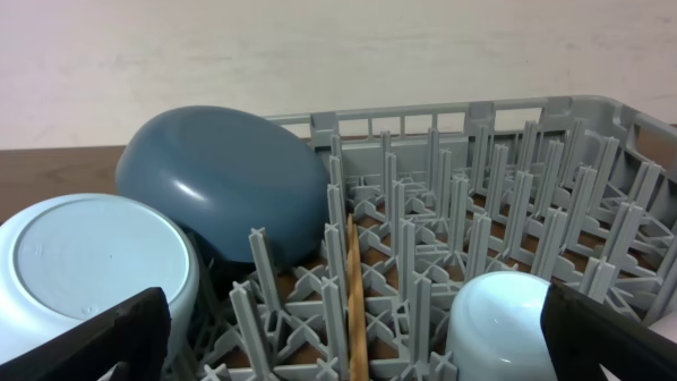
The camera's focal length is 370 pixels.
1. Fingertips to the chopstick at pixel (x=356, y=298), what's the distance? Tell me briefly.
My estimate: 19.4cm.
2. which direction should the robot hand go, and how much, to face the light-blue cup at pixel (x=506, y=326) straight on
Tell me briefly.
Move 6.5cm to the right and 5.1cm down.
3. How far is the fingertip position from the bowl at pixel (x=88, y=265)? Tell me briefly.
Approximately 16.4cm.
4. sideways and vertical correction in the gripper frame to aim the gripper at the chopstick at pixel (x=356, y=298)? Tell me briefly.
It's 0.1cm to the left and 12.6cm down.
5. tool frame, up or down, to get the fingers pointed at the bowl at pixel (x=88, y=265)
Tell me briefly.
Move down.
